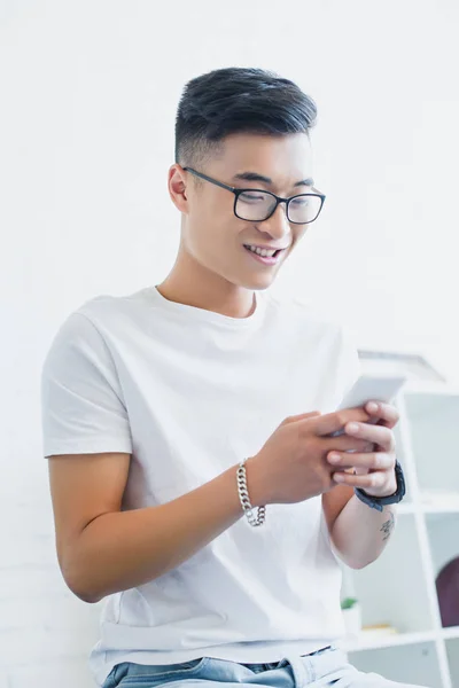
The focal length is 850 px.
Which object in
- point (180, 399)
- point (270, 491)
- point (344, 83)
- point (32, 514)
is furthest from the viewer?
point (344, 83)

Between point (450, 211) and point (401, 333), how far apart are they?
1.65ft

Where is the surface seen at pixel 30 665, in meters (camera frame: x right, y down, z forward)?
(-0.44, 0.71, 1.88)

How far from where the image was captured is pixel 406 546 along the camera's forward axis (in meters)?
2.12

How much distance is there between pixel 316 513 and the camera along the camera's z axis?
1.27 m

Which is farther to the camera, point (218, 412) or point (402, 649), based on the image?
point (402, 649)

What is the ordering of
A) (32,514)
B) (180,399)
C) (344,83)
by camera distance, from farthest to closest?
1. (344,83)
2. (32,514)
3. (180,399)

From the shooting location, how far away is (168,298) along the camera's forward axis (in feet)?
4.51

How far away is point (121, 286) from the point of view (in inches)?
85.8

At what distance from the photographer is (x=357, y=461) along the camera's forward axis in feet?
3.41

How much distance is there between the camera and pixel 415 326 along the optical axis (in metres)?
2.71

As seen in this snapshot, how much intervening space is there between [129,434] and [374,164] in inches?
71.4

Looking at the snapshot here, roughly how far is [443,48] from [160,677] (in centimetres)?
252

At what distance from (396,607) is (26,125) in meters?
1.52

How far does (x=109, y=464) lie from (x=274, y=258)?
39 cm

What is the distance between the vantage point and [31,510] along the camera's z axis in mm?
1952

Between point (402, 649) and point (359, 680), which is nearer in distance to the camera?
point (359, 680)

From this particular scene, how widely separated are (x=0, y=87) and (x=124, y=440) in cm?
126

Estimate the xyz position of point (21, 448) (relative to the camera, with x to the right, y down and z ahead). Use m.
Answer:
(-0.48, 0.24, 1.96)

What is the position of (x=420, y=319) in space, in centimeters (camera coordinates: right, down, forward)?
(61, -8, 272)

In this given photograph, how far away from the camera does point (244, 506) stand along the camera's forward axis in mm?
1049

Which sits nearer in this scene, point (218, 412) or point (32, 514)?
point (218, 412)

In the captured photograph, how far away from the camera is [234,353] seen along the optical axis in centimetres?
132
